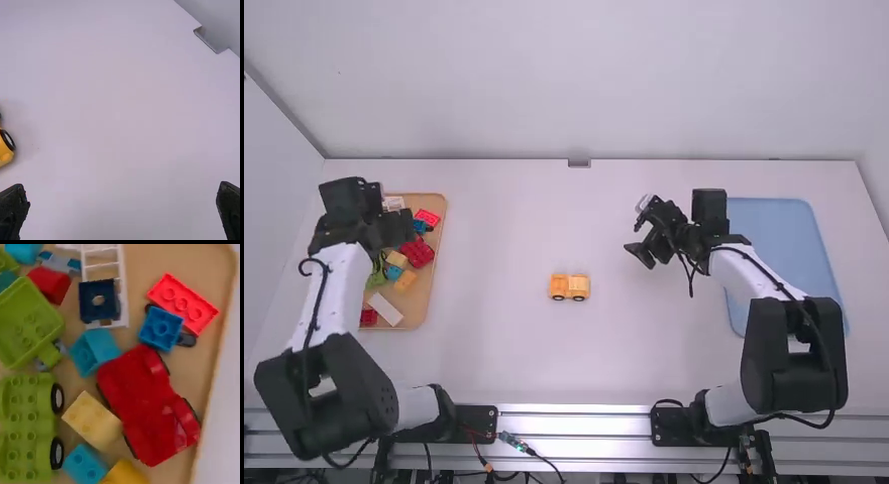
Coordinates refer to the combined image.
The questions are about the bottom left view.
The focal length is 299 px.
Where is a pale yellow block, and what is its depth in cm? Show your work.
Pixel: (92, 421)
Opposite edges: (72, 403), (115, 441)
Size in the image = sqrt((115 - 72)^2 + (441 - 403)^2) = 57 px
Real size ≈ 5.2 cm
Distance from the camera = focal length * real size / size in the image = 299 * 5.2 / 57 = 27.3 cm
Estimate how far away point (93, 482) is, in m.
0.236
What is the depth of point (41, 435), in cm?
25.7
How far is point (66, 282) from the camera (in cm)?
29.6
